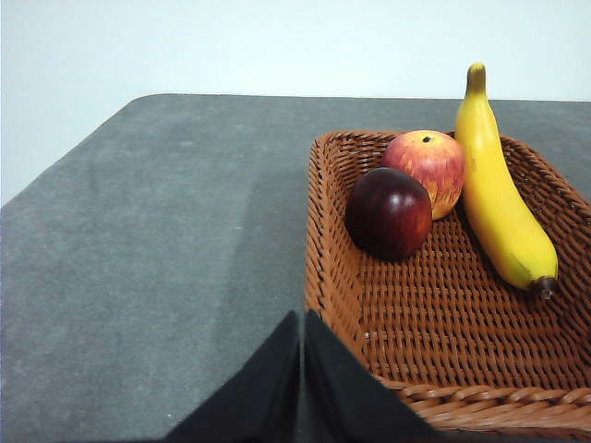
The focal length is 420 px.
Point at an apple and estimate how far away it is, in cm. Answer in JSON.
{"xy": [427, 168], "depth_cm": 33.1}
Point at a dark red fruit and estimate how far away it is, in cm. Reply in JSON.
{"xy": [388, 212], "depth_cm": 29.3}
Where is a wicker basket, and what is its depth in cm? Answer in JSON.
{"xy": [443, 351], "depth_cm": 25.1}
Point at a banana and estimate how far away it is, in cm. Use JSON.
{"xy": [499, 197], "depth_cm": 32.2}
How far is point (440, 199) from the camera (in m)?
0.341
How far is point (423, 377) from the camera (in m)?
0.236
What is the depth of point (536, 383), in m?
0.233
